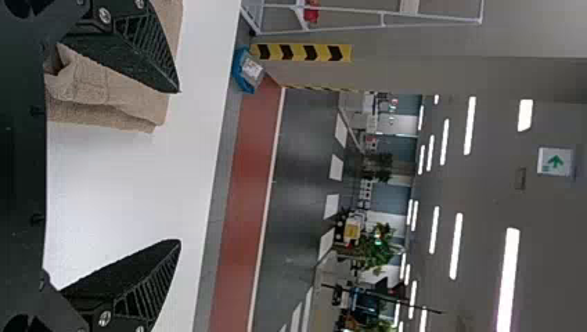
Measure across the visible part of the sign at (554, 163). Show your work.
True size ~ 22.9 cm
Edge pixels: (554, 174), (556, 148)
Apparent size = sqrt((556 - 554)**2 + (174 - 148)**2) = 26 px
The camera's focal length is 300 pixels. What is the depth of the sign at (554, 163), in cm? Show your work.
Distance from the camera = focal length * true size / apparent size = 300 * 22.9 / 26 = 264.2 cm
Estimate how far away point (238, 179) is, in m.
2.58
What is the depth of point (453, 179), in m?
7.05
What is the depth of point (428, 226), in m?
9.41
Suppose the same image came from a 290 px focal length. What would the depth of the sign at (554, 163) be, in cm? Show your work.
Distance from the camera = focal length * true size / apparent size = 290 * 22.9 / 26 = 255.4 cm
